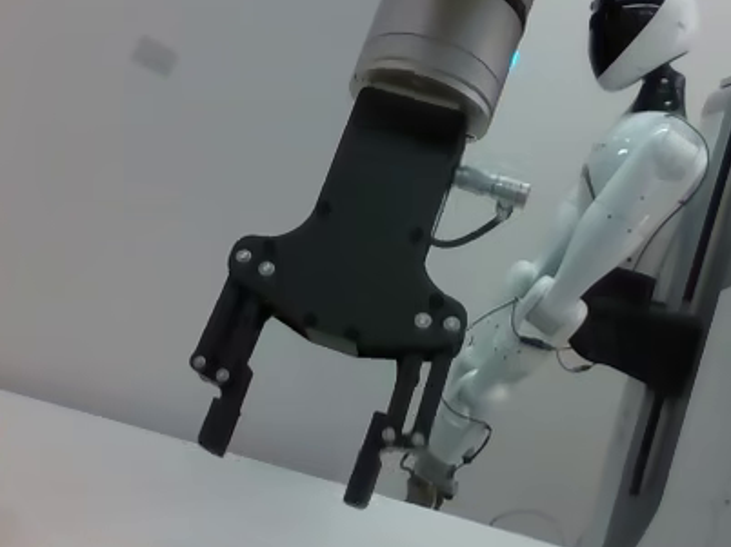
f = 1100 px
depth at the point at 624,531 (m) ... 2.03
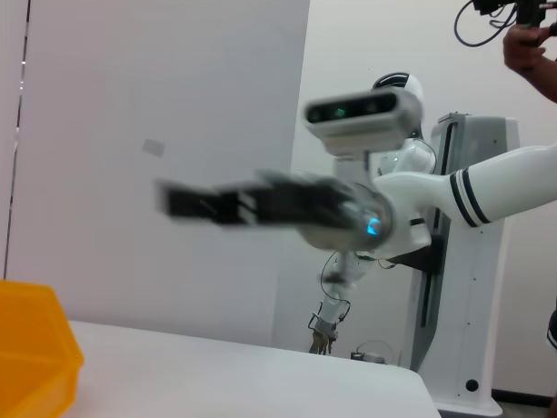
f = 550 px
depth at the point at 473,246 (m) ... 1.93
